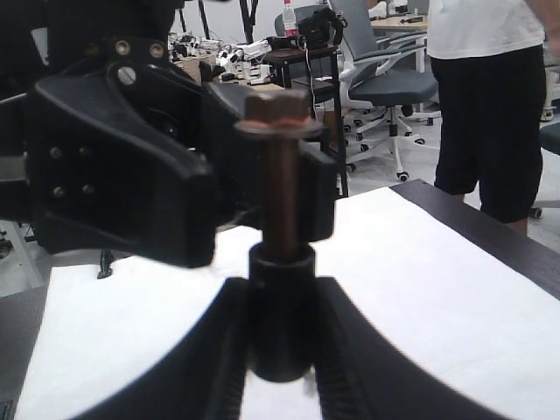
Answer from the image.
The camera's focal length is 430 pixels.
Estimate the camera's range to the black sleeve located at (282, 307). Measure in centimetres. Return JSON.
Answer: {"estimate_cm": 10.5}
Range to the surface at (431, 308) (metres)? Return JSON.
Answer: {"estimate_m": 0.501}
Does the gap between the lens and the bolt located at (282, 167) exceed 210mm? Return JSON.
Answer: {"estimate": false}
